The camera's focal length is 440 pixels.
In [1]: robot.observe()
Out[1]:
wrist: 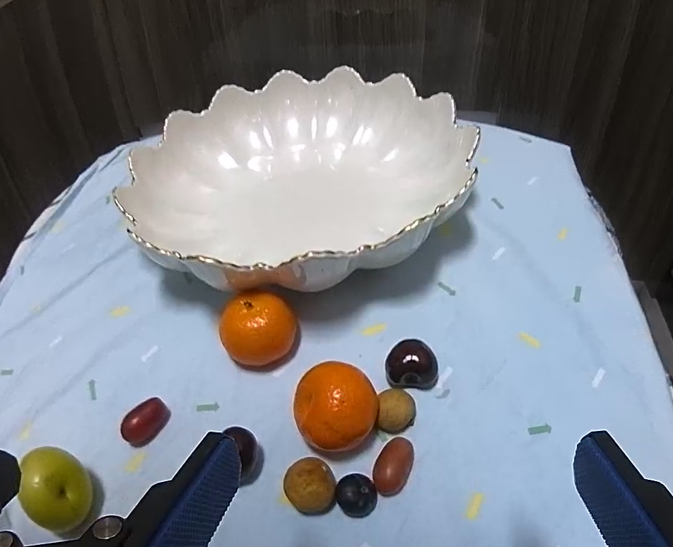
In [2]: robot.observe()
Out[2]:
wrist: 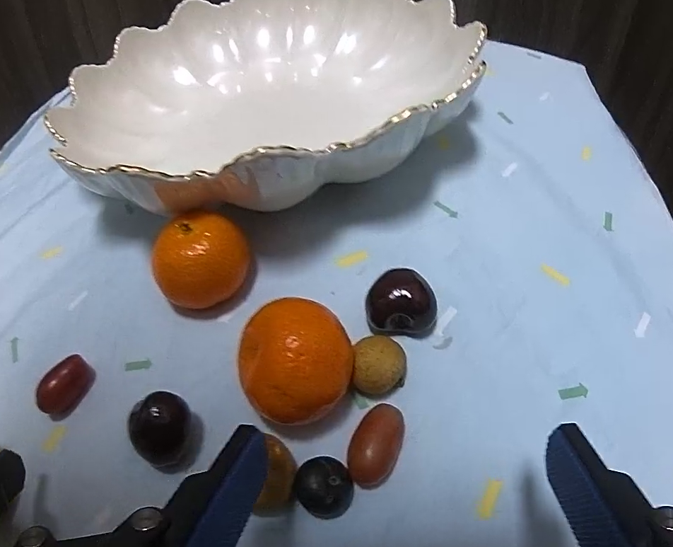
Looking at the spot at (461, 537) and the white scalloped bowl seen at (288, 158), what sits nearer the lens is the spot at (461, 537).
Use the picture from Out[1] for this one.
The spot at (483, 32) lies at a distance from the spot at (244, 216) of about 41.2 centimeters.
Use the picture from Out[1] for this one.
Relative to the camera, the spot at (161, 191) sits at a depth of 35.3 centimeters.
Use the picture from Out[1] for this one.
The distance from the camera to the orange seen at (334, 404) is 20.3 centimeters.
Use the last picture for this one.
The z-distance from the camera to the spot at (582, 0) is 42.4 centimeters.
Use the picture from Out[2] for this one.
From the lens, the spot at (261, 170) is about 17.1 centimeters away.
